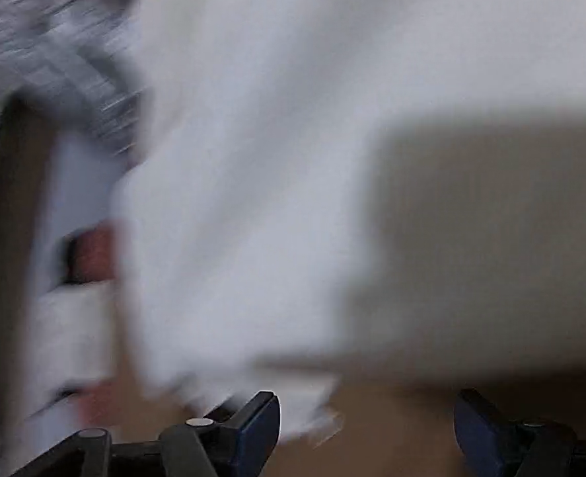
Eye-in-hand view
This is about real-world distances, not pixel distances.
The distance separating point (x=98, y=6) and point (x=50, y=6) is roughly one hundred twenty-seven millimetres.
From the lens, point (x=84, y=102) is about one thousand eighty-three millimetres away.
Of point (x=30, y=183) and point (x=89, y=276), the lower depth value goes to point (x=89, y=276).
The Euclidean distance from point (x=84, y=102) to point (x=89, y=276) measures four hundred sixty-five millimetres.
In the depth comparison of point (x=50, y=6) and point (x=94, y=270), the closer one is point (x=94, y=270).
